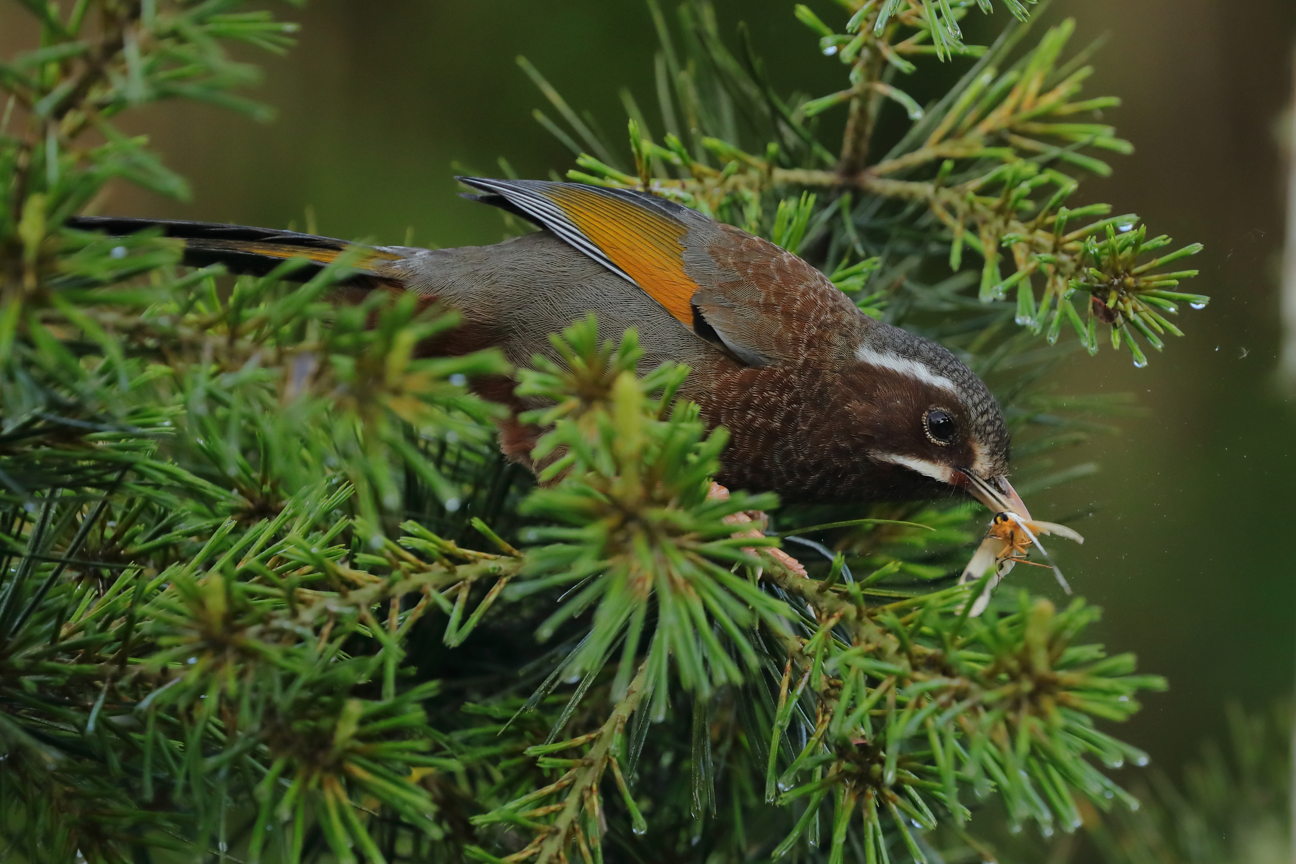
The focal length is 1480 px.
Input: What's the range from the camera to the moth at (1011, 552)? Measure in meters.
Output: Roughly 0.352 meters.
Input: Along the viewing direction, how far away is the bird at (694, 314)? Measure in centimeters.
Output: Approximately 43.4 centimeters.
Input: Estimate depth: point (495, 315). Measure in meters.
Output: Approximately 0.432 meters.
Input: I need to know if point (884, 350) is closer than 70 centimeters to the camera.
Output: Yes.
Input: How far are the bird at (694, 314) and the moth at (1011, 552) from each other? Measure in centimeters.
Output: Around 12.7 centimeters, point to point.
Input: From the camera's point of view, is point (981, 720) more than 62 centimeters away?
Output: No.
